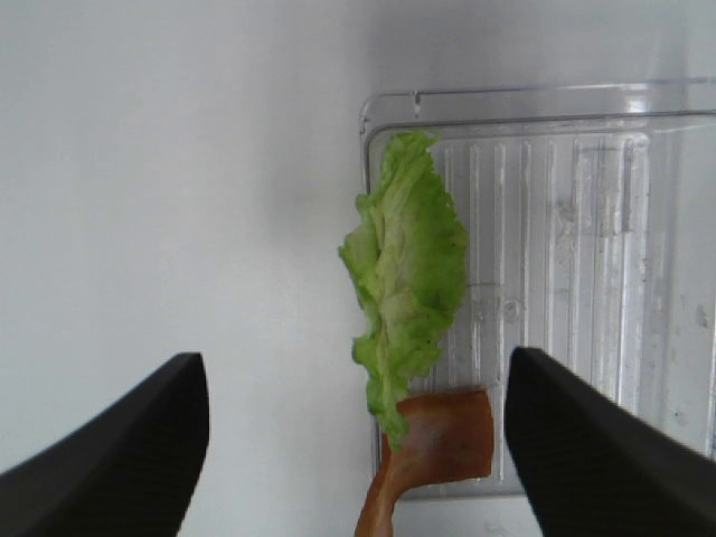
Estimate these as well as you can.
Along the approach direction, how far is the lettuce @ <404, 256> past the fingertips? [metres] A rough figure will do.
0.11m
How much left-right adjustment before the fingers are lined up with the lettuce @ <404, 256>? [metres] A rough figure will do.
0.02m to the right
